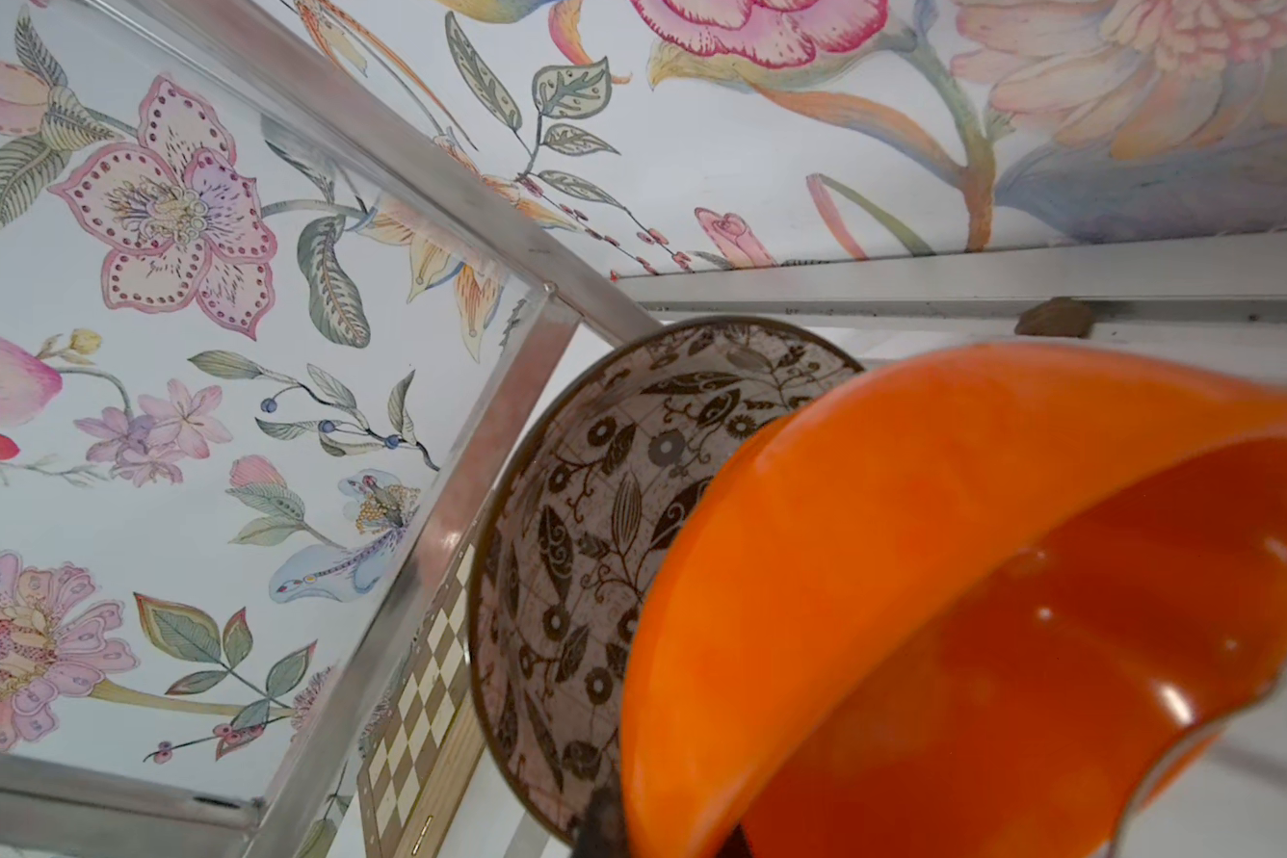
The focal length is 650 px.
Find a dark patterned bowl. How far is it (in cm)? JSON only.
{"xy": [617, 459], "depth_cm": 18.0}
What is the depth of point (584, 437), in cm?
16.8
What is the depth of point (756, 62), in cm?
25.6
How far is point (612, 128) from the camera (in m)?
0.359
